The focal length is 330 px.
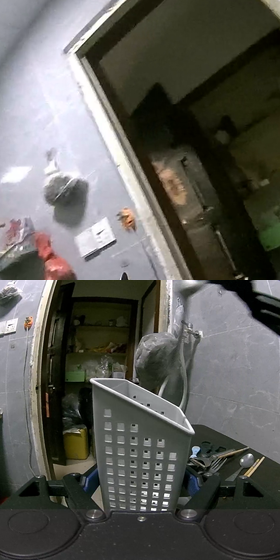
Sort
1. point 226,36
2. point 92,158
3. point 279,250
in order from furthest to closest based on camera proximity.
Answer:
point 226,36 → point 279,250 → point 92,158

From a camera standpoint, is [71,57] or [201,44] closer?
[71,57]

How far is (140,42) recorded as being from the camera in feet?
6.169

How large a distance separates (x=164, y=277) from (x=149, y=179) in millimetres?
350

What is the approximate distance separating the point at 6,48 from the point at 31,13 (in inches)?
9.54

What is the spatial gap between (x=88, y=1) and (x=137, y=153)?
26.83 inches

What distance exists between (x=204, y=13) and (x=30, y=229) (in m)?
1.510

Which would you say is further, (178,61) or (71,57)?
(178,61)

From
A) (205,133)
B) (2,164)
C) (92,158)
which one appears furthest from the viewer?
(205,133)

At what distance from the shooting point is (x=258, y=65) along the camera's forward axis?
7.056ft

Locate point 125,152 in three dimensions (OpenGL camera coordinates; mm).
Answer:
(-50, -43, -1157)

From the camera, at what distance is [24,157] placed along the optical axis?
56.24 inches

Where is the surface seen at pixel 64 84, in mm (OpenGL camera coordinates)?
(-302, 234, -1327)

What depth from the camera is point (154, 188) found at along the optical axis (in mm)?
1151

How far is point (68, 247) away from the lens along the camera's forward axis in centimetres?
120.5

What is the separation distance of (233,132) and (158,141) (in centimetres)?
57.7

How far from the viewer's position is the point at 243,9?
1.898 m

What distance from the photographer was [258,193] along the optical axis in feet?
6.707

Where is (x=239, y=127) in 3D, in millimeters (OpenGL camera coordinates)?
(672, 100, -2189)

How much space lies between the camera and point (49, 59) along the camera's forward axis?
4.620ft

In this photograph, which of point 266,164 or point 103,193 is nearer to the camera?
point 103,193

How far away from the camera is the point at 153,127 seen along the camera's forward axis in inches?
79.31

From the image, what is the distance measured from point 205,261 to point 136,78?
1.188 metres
